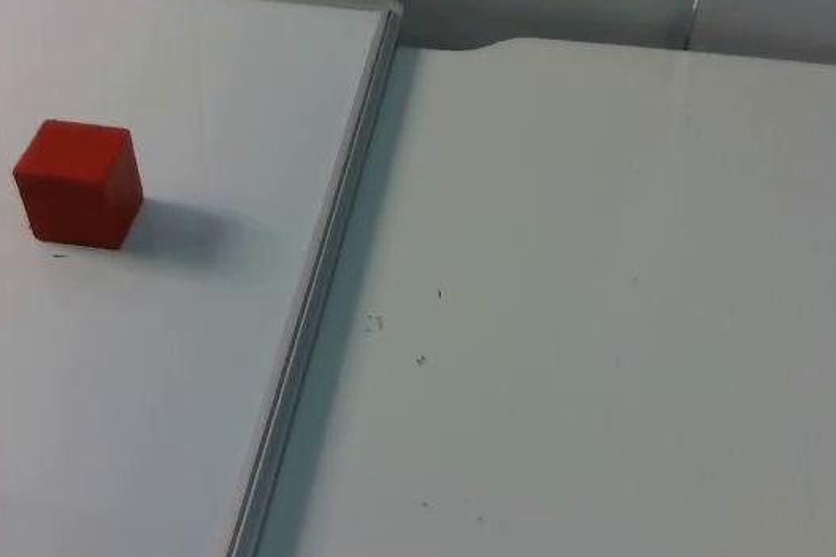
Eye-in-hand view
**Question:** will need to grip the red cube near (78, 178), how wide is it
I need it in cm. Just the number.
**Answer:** 7.2

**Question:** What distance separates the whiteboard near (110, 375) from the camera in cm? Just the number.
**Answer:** 50.0

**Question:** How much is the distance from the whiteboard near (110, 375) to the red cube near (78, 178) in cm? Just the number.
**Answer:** 10.9

